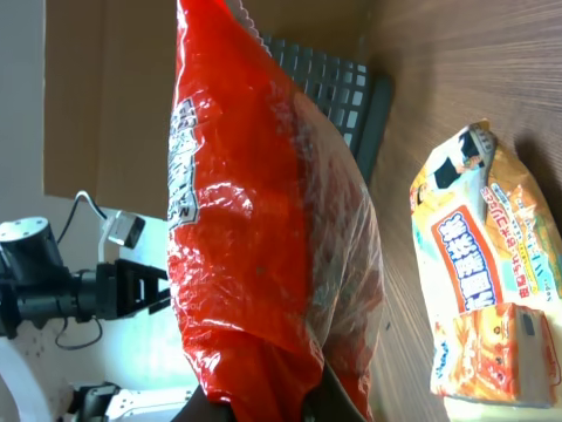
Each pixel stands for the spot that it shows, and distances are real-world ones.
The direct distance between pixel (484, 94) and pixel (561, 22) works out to 0.08 m.
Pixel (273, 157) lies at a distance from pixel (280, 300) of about 0.03 m.
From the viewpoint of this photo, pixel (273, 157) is 0.08 m away.
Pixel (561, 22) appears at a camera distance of 0.27 m.
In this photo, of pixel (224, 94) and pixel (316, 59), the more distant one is pixel (316, 59).
